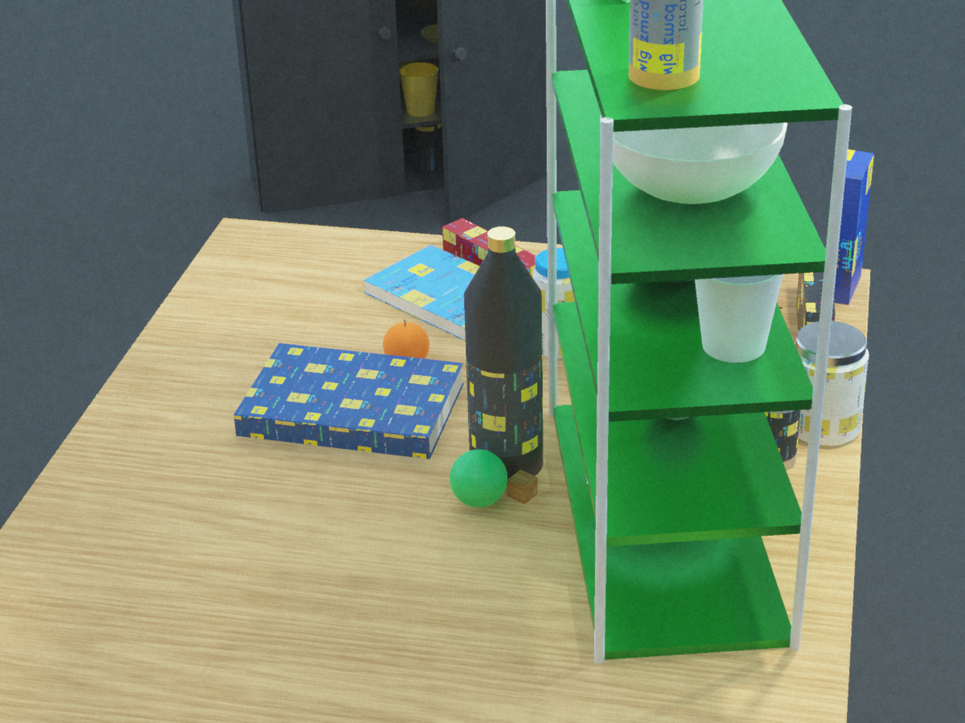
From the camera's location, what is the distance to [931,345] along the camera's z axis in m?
3.452

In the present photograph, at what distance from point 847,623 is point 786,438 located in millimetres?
276

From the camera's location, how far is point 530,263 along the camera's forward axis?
2.406m

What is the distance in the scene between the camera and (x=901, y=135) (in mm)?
4261

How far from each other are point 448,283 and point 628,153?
83.2cm

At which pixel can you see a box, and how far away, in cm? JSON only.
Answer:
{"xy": [852, 224], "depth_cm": 230.6}

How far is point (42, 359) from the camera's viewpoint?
349.1cm

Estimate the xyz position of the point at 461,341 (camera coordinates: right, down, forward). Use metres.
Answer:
(-0.028, -0.027, 2.319)

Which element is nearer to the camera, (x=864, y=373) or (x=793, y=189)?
(x=793, y=189)

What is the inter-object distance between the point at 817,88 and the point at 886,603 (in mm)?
1483

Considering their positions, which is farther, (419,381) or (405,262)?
(405,262)

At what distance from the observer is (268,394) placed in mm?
2165

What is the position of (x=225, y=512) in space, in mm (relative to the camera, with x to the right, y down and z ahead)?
(-297, 175, 2015)

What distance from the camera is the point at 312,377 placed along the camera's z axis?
7.197 feet

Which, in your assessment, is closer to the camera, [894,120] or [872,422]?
[872,422]

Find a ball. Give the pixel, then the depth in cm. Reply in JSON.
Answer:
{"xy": [478, 478], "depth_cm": 196.9}

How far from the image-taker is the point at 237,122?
174.12 inches

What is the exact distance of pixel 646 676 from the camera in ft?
5.798

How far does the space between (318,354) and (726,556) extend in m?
0.623
